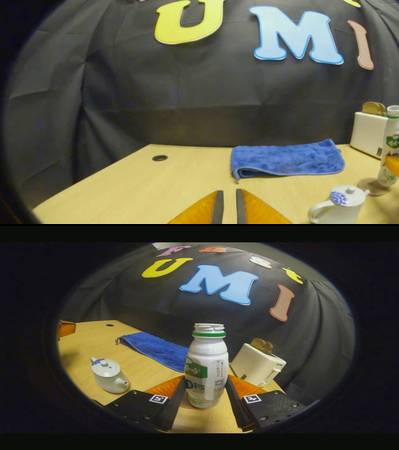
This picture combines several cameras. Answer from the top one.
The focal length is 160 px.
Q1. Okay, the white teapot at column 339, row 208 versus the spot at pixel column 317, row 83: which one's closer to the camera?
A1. The white teapot at column 339, row 208.

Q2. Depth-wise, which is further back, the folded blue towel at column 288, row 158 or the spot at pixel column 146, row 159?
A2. The spot at pixel column 146, row 159.

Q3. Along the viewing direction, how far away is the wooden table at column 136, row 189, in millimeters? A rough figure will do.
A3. 309 millimetres.

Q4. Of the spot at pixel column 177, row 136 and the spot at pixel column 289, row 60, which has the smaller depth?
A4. The spot at pixel column 289, row 60.

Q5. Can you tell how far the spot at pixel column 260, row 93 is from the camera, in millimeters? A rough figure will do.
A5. 538 millimetres.

